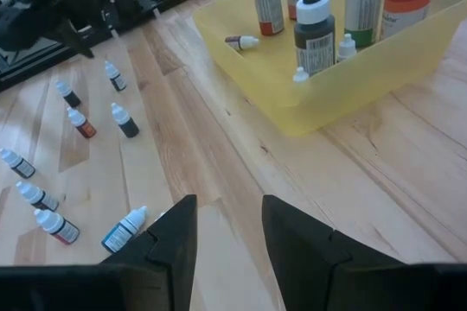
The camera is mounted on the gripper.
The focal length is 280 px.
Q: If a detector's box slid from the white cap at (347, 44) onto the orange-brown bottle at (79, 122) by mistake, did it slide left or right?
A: left
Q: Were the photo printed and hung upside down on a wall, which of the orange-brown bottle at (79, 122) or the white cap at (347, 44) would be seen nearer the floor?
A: the white cap
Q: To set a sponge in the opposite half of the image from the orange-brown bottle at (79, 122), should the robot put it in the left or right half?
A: right
